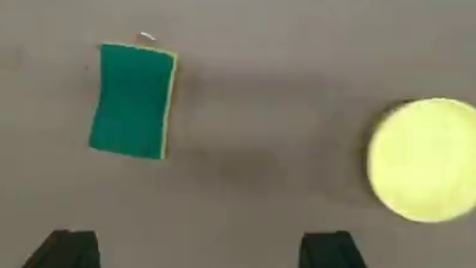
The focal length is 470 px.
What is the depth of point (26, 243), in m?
0.492
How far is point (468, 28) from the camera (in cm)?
44.5
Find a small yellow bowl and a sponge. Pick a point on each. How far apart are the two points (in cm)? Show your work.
Small yellow bowl: at (435, 161), depth ~ 45.5 cm
Sponge: at (136, 74), depth ~ 44.4 cm
Difference in the image plane ~ 30.1 cm
Depth difference = 45.5 - 44.4 = 1.1 cm
Straight-line distance = sqrt(difference in the image plane**2 + depth difference**2) = sqrt(30.1**2 + 1.1**2) = 30.1 cm
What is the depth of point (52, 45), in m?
0.451
